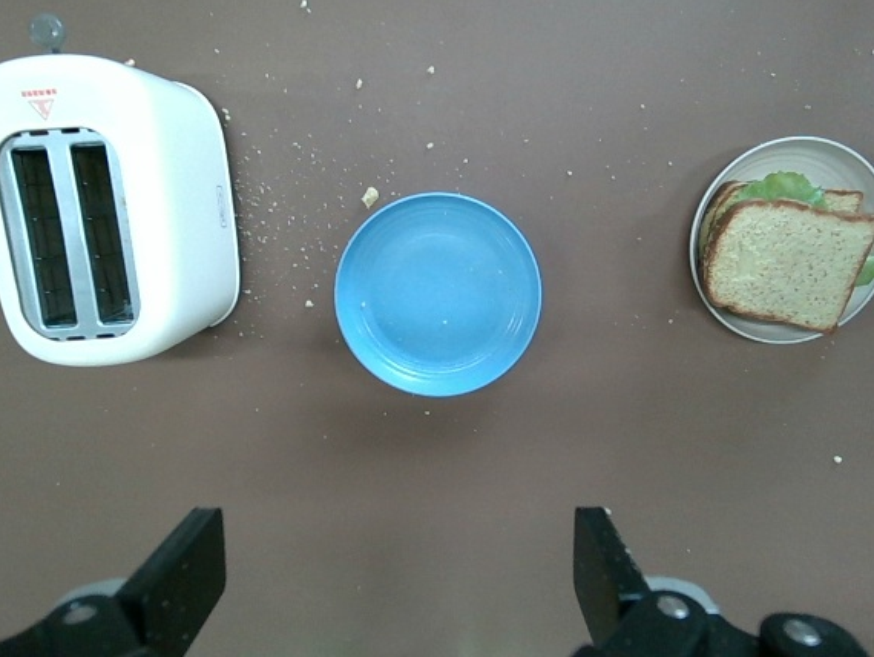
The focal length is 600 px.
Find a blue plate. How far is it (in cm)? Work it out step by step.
Pixel: (439, 289)
Endpoints: (335, 294), (540, 294)
Size in pixels = 540 - 335 = 205 px
Real size ~ 19.8 cm
Depth = focal length * real size / size in pixels = 600 * 19.8 / 205 = 58.0 cm
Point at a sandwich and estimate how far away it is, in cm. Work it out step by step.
Pixel: (782, 243)
Endpoints: (776, 321), (816, 186)
Size in pixels = sqrt((816 - 776)**2 + (321 - 186)**2) = 141 px
Real size ~ 12.9 cm
Depth = focal length * real size / size in pixels = 600 * 12.9 / 141 = 54.9 cm
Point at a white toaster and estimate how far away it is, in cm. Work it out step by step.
Pixel: (98, 157)
Endpoints: (83, 56), (129, 361)
Size in pixels = sqrt((129 - 83)**2 + (361 - 56)**2) = 308 px
Real size ~ 21.4 cm
Depth = focal length * real size / size in pixels = 600 * 21.4 / 308 = 41.7 cm
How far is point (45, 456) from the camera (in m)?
0.617
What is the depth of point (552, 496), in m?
0.634
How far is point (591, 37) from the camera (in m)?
0.552
